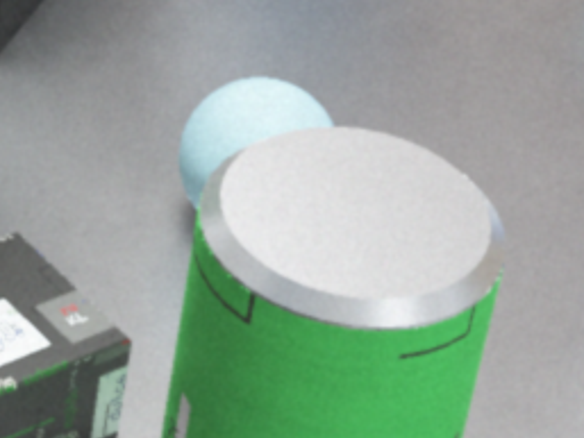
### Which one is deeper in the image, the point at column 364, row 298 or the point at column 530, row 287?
point at column 530, row 287

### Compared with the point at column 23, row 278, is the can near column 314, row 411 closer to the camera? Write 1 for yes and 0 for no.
1

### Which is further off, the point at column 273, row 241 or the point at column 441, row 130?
point at column 441, row 130

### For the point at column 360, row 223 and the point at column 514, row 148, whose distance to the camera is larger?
point at column 514, row 148

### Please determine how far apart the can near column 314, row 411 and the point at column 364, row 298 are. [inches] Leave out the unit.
1

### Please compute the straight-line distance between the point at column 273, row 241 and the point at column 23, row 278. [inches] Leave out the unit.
5

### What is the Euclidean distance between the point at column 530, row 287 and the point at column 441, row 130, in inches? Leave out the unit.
3

